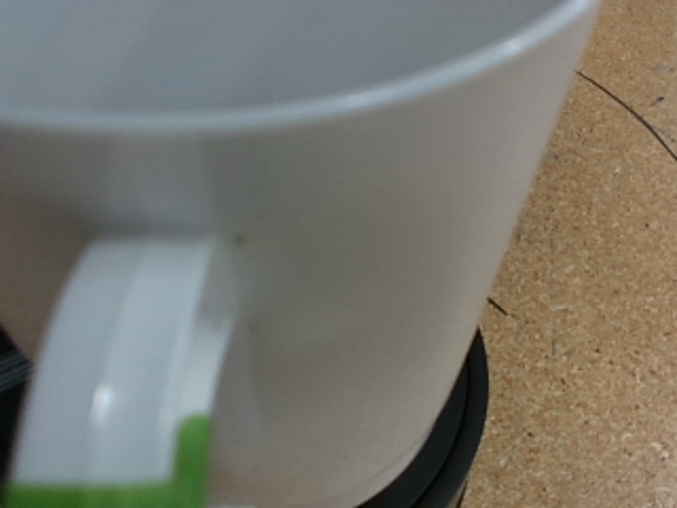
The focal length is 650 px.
1. The spot at (510, 252) is how far from the spot at (3, 358)? (in centimetres) Round it.
16
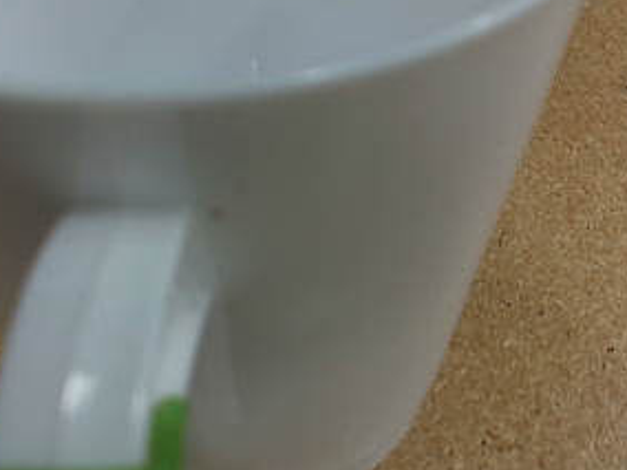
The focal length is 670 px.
2. The spot at (537, 354) is how far from the spot at (612, 201)? (in centimetres) Round it.
7
